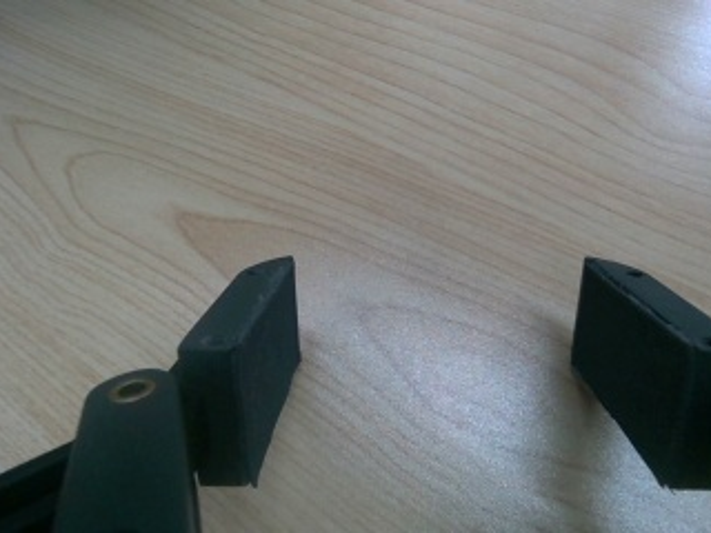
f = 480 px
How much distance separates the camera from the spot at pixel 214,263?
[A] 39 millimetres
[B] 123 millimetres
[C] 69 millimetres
[B]

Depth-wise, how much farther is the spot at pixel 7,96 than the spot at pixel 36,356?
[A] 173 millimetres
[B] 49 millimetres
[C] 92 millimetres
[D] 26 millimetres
[B]

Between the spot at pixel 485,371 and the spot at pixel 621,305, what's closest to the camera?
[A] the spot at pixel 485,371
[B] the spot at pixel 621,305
[B]

